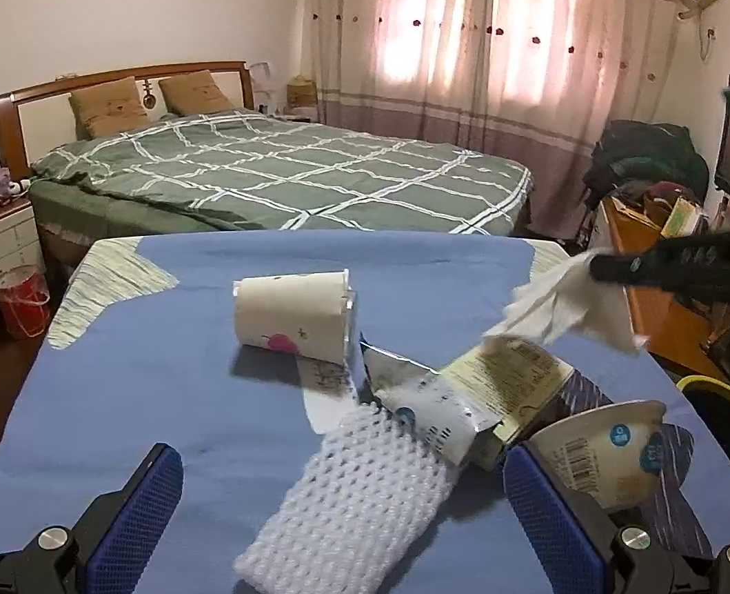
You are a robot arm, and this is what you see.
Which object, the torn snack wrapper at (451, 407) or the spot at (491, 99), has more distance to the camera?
the spot at (491, 99)
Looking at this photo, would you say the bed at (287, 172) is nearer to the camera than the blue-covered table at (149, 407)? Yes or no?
no
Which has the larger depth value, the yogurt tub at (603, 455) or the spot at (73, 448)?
the spot at (73, 448)
